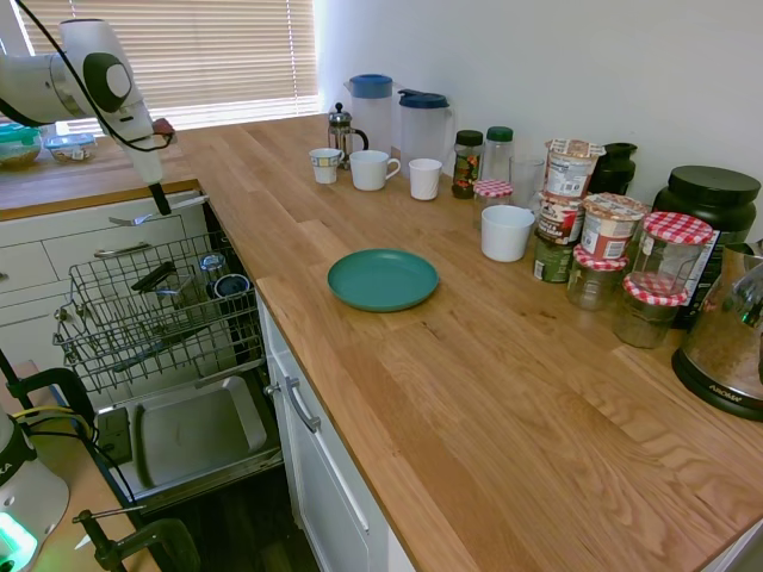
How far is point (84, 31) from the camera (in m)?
0.72
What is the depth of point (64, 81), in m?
0.69
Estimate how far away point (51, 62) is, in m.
0.68
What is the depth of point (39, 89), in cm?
68.8
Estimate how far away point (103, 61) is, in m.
0.70
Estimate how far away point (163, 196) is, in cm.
93.9
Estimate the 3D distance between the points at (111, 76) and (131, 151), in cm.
12.3
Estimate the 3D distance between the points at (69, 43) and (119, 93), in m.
0.09
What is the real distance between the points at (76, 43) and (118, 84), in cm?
7.4
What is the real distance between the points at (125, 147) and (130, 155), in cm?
1.5
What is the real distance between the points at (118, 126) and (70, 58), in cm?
12.2
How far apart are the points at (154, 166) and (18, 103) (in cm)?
20.1
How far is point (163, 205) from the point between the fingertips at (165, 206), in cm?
1.3
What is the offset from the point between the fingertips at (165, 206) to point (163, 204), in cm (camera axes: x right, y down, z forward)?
0.4, -0.2, -1.4
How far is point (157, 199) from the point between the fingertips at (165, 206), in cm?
2.9
